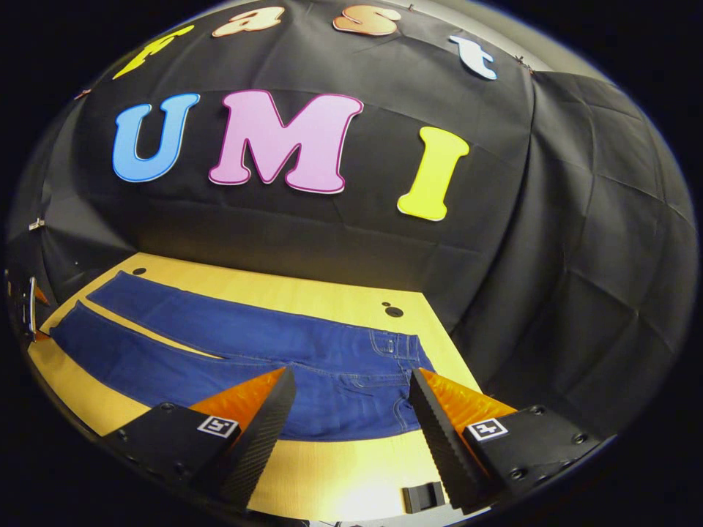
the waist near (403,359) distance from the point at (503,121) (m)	0.808
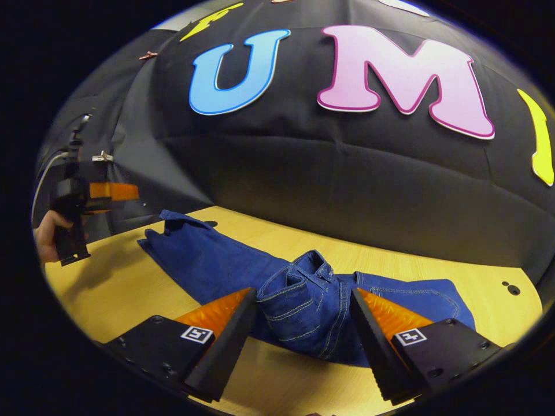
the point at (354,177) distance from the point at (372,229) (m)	0.148
